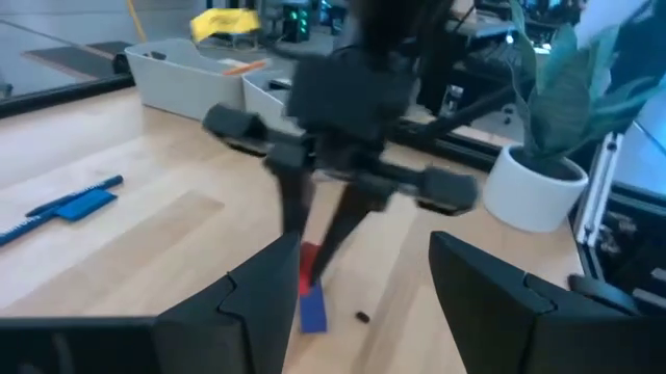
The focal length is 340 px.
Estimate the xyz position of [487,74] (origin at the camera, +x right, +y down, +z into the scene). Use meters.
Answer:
(0.370, -0.283, 0.816)

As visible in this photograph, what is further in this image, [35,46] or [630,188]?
[35,46]

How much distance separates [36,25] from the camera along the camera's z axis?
10.944 feet

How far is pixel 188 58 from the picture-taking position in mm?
612

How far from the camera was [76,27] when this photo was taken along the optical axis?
3576 mm

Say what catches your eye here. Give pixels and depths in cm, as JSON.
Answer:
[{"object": "blue crayon", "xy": [311, 310], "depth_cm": 26.1}]

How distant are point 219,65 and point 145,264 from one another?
0.435 m

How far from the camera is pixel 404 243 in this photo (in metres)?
0.358

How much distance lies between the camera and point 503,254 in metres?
0.369

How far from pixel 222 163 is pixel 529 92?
38.0 centimetres

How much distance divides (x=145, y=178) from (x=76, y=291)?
0.160m

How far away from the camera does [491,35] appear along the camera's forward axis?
35.78 inches

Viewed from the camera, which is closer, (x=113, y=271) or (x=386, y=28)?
(x=386, y=28)

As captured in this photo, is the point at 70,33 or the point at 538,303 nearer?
the point at 538,303

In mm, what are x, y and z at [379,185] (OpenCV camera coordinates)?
(26, -3, 204)

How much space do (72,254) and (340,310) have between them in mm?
231

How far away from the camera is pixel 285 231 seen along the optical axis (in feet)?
0.738

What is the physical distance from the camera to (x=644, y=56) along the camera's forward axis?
37.3cm
